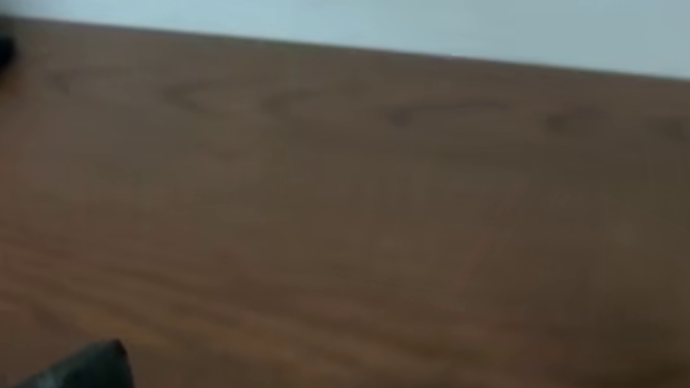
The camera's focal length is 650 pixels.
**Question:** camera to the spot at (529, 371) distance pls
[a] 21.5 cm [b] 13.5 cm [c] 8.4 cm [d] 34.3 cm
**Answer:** [d] 34.3 cm

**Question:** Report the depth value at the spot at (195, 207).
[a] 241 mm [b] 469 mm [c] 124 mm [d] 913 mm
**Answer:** [b] 469 mm

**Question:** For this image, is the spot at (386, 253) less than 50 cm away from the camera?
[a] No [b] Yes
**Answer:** [b] Yes

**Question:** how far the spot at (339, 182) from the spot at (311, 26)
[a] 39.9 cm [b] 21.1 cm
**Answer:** [b] 21.1 cm

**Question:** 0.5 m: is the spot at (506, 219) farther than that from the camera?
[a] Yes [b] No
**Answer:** [b] No

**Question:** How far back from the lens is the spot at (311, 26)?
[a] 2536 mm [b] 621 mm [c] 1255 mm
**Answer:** [b] 621 mm

